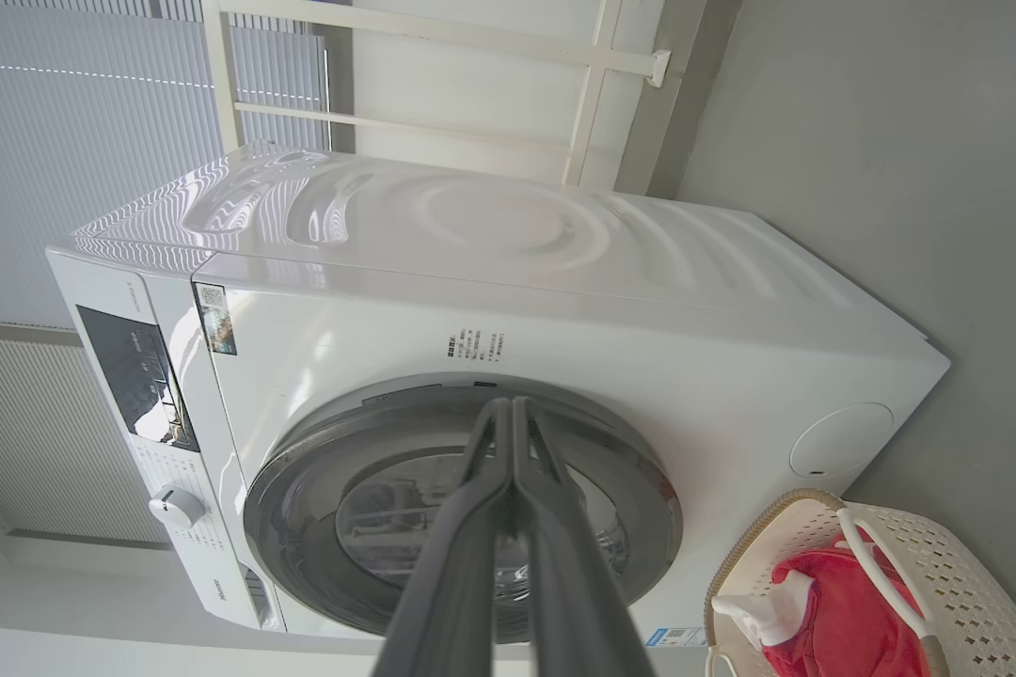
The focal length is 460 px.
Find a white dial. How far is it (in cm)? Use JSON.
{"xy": [178, 509], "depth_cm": 48.5}
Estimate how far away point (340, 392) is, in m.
0.419
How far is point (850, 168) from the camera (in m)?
0.584
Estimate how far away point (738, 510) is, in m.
0.524
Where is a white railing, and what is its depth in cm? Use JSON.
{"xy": [595, 55], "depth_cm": 102.5}
